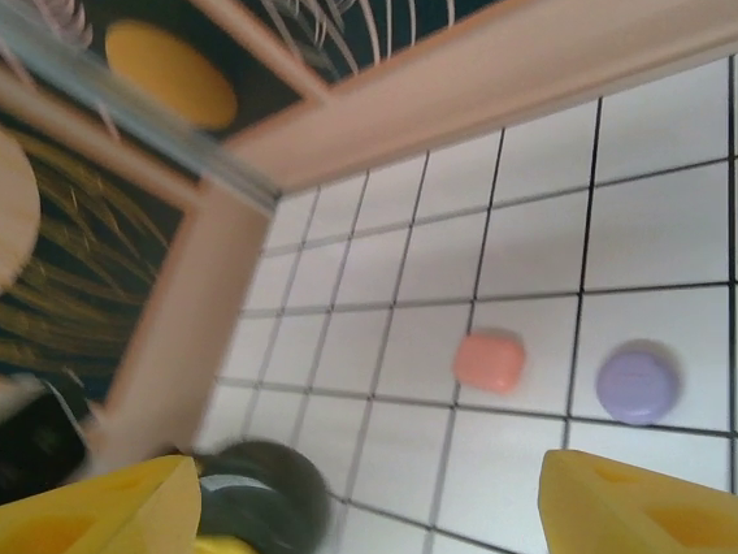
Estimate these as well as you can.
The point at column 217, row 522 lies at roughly 6.1 inches from the camera.
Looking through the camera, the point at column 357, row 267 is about 24.4 inches away.
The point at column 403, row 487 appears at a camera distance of 17.4 inches.
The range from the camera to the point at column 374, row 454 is 18.9 inches.
